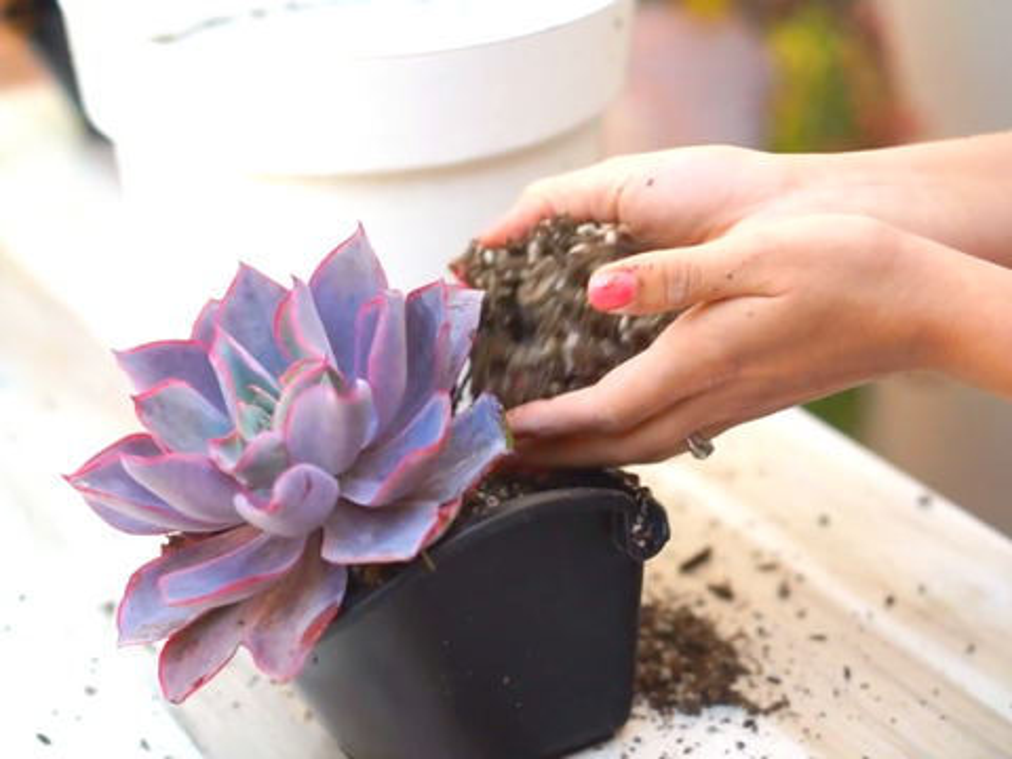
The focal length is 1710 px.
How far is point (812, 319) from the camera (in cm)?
60.5
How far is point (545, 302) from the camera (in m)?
0.653
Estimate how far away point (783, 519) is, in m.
0.814
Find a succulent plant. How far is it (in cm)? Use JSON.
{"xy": [287, 460], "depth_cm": 57.9}
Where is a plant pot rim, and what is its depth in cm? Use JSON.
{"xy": [513, 521], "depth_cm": 59.8}
